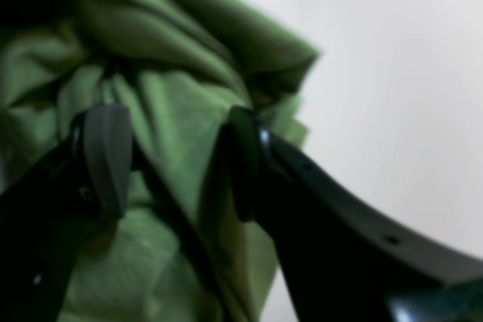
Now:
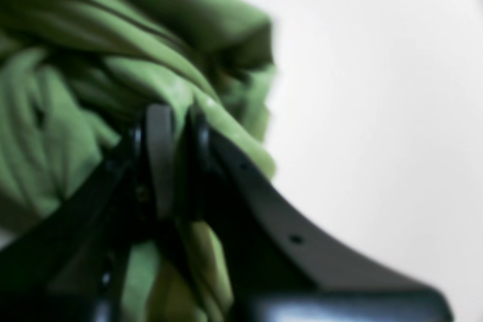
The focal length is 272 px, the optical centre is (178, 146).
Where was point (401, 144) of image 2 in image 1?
[467, 145]
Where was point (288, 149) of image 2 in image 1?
[348, 153]
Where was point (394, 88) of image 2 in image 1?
[455, 88]
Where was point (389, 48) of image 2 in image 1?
[446, 47]
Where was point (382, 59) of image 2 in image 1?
[440, 59]
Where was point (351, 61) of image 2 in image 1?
[407, 62]
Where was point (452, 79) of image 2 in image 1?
out of view
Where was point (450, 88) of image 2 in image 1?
out of view
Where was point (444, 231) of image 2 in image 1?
out of view
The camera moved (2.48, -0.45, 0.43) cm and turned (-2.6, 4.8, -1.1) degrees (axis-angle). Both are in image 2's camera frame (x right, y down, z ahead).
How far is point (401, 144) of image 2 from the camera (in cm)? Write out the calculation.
Match in image 1: (467, 145)
Lens distortion: too large to triangulate
Estimated depth ≈ 23.7 cm
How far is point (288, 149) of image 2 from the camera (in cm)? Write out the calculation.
Match in image 1: (348, 153)
Lens distortion: small
With the camera's turn undone = (348, 153) rotated by (2.6, -4.8, 1.1) degrees = (318, 144)
Disparity in x = 318 - 288 = 30 px
Pixels from centre = 318 - 178 = 140 px
Depth = (focal length · move right - pixels from centre · move ahead) / disparity = (272 · 2.48 - 140 · 0.43) / 30 = (674.56 - 60.2) / 30 = 614.36 / 30 = 20.5 cm
